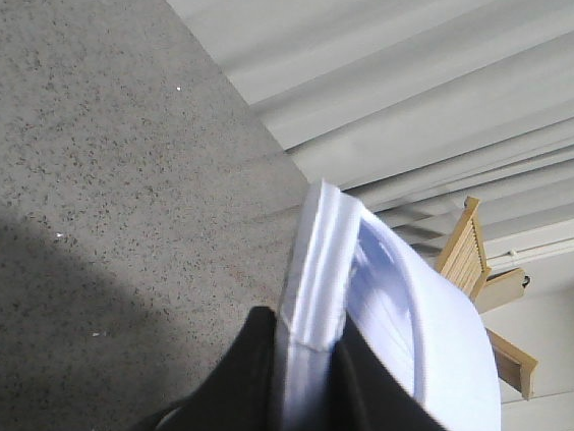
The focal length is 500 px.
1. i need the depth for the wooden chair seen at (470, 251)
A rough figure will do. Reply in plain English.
About 106 cm.
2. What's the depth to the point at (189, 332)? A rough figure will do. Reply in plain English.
Depth: 40 cm.
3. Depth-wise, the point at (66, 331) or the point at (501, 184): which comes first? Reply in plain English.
Going with the point at (66, 331).
